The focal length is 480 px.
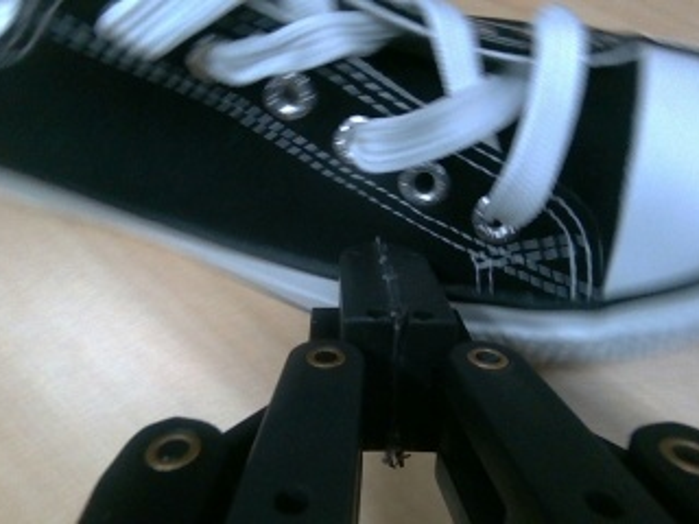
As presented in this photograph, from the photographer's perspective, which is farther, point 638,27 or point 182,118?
point 638,27

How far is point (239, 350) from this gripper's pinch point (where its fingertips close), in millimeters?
48

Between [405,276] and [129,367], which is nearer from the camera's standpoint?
[405,276]

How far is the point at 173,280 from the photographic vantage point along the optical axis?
0.476 ft

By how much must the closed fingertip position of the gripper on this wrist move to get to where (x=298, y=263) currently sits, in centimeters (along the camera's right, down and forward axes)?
(-1.8, -0.6, 1.2)

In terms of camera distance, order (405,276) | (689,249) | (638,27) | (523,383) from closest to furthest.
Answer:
(523,383) → (405,276) → (689,249) → (638,27)

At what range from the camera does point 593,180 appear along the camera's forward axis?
111 millimetres

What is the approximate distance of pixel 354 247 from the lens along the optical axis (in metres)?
0.12

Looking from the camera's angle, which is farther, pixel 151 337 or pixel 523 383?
pixel 151 337

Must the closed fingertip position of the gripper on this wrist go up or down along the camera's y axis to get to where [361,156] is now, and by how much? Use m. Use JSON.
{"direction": "up", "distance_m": 0.030}

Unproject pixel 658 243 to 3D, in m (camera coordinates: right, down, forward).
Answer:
(0.077, -0.005, 0.121)

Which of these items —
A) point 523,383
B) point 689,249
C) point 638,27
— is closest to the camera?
point 523,383

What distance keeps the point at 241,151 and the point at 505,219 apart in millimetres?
66

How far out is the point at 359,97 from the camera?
10.6cm

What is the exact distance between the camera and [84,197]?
0.15 m

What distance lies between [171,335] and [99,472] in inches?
1.65

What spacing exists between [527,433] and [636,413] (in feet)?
0.30

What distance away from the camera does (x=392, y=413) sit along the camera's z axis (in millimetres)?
82

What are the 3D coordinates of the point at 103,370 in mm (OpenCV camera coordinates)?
(-73, 32, 138)

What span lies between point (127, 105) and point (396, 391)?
4.45 inches

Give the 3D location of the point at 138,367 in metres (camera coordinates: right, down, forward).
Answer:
(-0.062, 0.031, 0.137)

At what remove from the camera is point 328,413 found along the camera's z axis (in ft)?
0.20

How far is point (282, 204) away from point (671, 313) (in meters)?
0.09

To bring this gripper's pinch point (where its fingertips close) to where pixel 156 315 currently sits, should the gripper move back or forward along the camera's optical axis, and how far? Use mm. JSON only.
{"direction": "forward", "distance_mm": 29}

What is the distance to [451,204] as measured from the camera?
10.5cm

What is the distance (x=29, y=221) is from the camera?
154 millimetres
